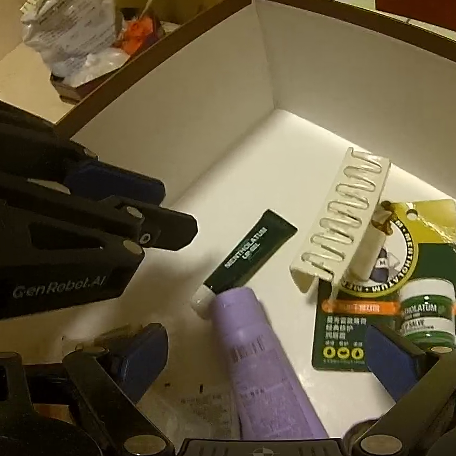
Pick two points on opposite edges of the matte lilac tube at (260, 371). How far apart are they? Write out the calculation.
True span: about 3.4 cm
Endpoints: (231, 387), (288, 358)
Span in pixels = sqrt((288 - 231)^2 + (387 - 358)^2) = 64 px
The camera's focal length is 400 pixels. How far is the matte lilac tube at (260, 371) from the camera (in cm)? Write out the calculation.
Distance = focal length * true span / span in pixels = 400 * 3.4 / 64 = 21.2 cm
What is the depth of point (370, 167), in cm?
21.9
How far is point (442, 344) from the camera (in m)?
0.185
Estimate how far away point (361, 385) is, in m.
0.207
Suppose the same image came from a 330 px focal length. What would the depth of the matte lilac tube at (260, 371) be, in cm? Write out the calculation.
Distance = focal length * true span / span in pixels = 330 * 3.4 / 64 = 17.5 cm
